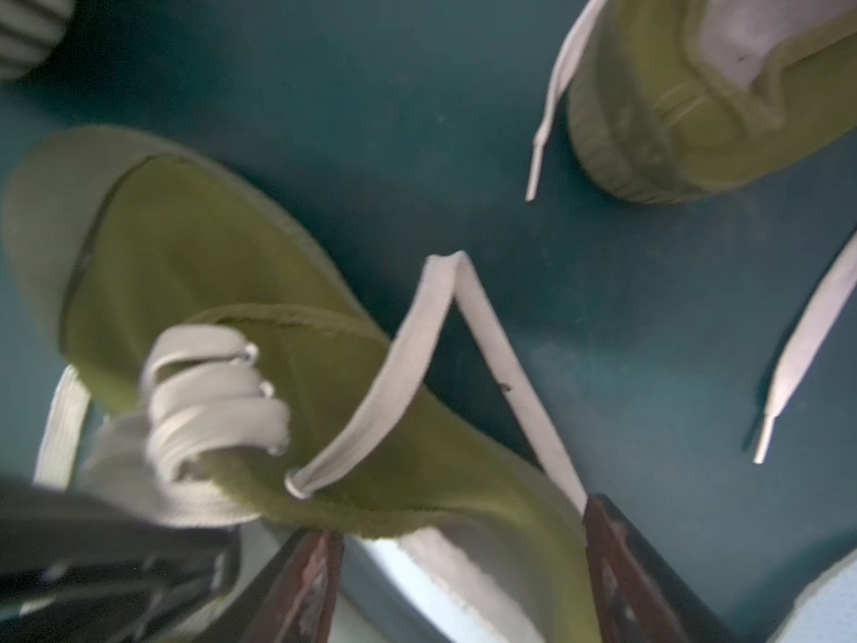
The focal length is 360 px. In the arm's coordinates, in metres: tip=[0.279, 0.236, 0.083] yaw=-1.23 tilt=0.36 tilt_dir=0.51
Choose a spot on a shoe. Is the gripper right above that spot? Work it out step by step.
Shoe: pixel (796, 83)
Going straight down, the gripper lands at: (465, 411)
Error right in the image ≈ 0.091 m
Error up in the image ≈ 0.110 m
Image right, in the arm's axes = (cos(yaw), sin(yaw)) = (cos(-1.23), sin(-1.23)) = (0.334, -0.942)
Image up, in the arm's axes = (-sin(yaw), cos(yaw)) = (0.942, 0.334)
Move = error right × image right + error up × image up = 0.091 × (0.334, -0.942) + 0.110 × (0.942, 0.334) = (0.134, -0.049) m
New position = tip + move = (0.279, 0.236) + (0.134, -0.049) = (0.413, 0.187) m
Distance to move = √(0.134² + (-0.049)²) = 0.143 m
Lined up (within 0.02 m)? 0.143 ≥ 0.02, so no
